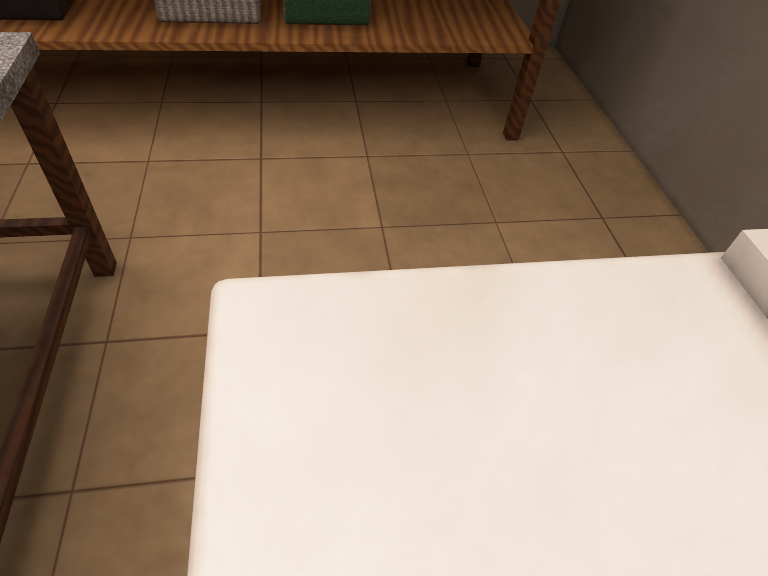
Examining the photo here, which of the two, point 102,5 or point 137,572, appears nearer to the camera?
point 137,572

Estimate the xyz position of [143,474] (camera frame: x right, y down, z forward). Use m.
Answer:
(-0.608, 0.472, 1.360)

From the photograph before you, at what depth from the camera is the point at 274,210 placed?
205.1 centimetres

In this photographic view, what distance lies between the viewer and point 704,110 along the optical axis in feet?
6.767

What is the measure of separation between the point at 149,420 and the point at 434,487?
1.242 m

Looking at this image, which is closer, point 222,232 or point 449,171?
point 222,232

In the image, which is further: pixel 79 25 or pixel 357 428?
pixel 79 25

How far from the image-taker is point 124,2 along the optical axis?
2.135 m

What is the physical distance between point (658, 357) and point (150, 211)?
1884 millimetres

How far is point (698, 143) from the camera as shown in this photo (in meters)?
2.103

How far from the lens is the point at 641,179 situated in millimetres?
2368

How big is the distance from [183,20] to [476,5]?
1244 millimetres

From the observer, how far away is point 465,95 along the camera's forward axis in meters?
2.732

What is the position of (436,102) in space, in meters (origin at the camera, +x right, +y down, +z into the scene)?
(0.260, -0.919, 2.665)

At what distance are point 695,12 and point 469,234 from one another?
4.038 feet

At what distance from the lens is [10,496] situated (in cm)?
111.8

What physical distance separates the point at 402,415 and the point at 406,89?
251.8 cm

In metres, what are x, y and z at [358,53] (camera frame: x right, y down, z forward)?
(-0.140, -1.283, 2.942)

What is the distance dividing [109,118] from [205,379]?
90.52 inches

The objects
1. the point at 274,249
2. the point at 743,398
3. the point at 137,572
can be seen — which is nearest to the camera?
the point at 743,398

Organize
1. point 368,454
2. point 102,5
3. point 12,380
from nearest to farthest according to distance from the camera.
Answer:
point 368,454 → point 12,380 → point 102,5

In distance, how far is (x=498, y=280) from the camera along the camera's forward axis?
589 millimetres

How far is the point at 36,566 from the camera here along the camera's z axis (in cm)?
120.8
